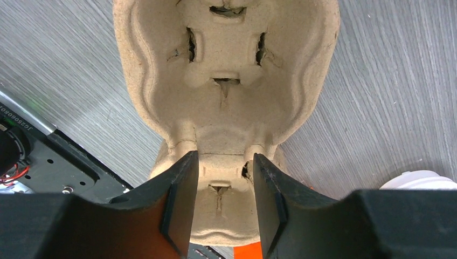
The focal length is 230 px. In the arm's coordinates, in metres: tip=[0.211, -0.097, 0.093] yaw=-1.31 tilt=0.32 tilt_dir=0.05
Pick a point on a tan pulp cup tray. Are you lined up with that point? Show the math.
Tan pulp cup tray: at (226, 59)
Where the gripper would land: (223, 152)
Gap right in the picture ≈ 0.004 m
Gap up in the picture ≈ 0.052 m
Picture right, in the arm's axes = (cos(yaw), sin(yaw)) = (cos(-1.31), sin(-1.31)) = (0.258, -0.966)
Picture up, in the arm's axes = (-sin(yaw), cos(yaw)) = (0.966, 0.258)
Move = gap right · picture right + gap up · picture up = 0.004 · (0.258, -0.966) + 0.052 · (0.966, 0.258) = (0.051, 0.010) m
New position = tip + move = (0.211, -0.097) + (0.051, 0.010) = (0.262, -0.087) m
Distance to move = √(0.051² + 0.010²) = 0.052 m
Lined up (within 0.02 m)? 0.052 ≥ 0.02, so no
